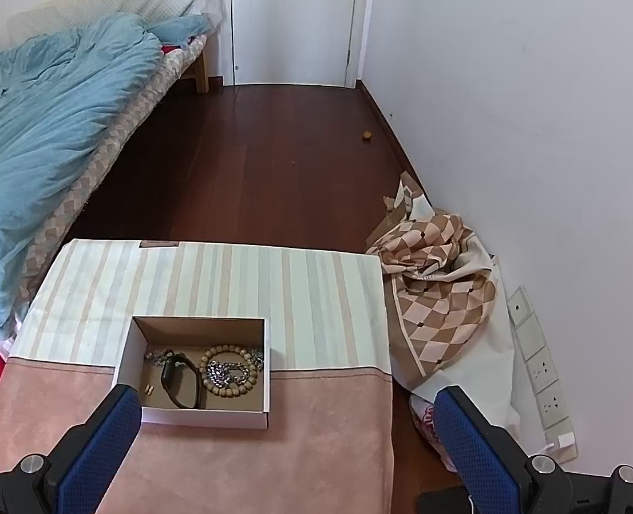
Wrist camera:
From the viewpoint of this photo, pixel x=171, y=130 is 1.754m away.
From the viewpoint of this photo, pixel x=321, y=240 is 1.267m away.
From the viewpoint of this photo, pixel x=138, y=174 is 1.457m away.
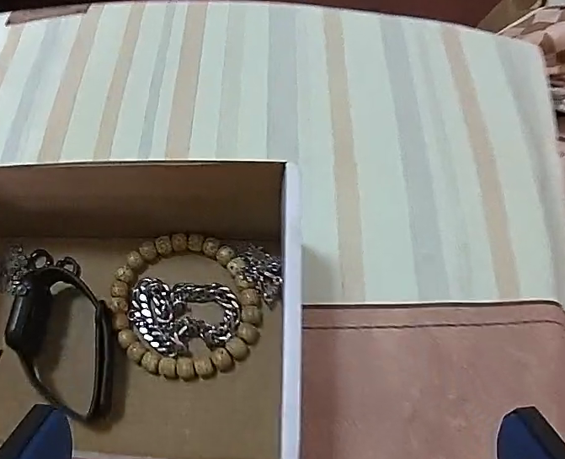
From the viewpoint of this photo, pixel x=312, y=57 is 0.330m away.
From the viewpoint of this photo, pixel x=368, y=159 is 0.294m away.
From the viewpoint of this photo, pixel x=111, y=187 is 0.224m away.
